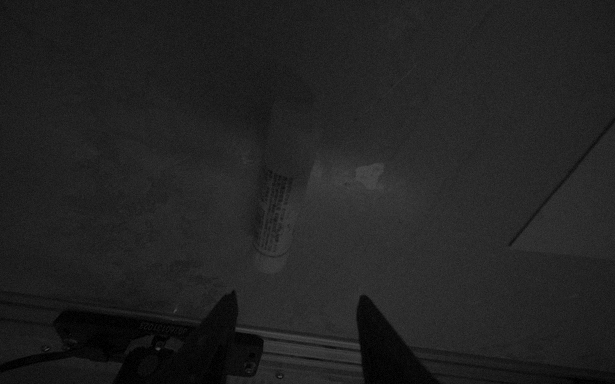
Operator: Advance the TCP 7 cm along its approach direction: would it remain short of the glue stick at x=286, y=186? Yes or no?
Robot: No.
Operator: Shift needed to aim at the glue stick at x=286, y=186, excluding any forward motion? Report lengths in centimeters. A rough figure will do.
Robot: left 0, then up 4
